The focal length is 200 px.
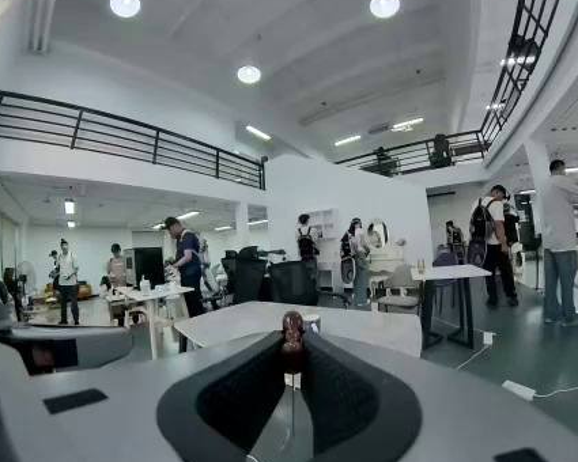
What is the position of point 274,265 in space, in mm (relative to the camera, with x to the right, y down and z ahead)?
(-133, 306, 1796)

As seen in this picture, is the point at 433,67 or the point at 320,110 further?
the point at 320,110

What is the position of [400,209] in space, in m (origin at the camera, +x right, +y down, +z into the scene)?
(2.124, -0.413, 3.612)

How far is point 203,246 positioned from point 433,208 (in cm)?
575.9

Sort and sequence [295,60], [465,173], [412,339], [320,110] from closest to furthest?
1. [412,339]
2. [465,173]
3. [295,60]
4. [320,110]

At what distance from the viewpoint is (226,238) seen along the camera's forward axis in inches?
373.43

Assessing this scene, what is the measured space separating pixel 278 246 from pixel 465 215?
5.191 metres

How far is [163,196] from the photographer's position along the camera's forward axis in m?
4.129

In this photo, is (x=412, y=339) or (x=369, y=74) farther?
(x=369, y=74)

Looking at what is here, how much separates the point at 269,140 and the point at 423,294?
774.4cm

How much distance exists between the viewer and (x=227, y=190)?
4794 millimetres

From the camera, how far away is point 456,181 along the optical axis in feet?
13.220

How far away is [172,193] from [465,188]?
7.252 metres

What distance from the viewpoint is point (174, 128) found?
13.590 feet

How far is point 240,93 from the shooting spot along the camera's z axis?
5.273 meters

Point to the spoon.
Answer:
(293, 329)

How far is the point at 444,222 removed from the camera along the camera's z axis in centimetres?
484.3

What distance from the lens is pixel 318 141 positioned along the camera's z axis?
849.3cm
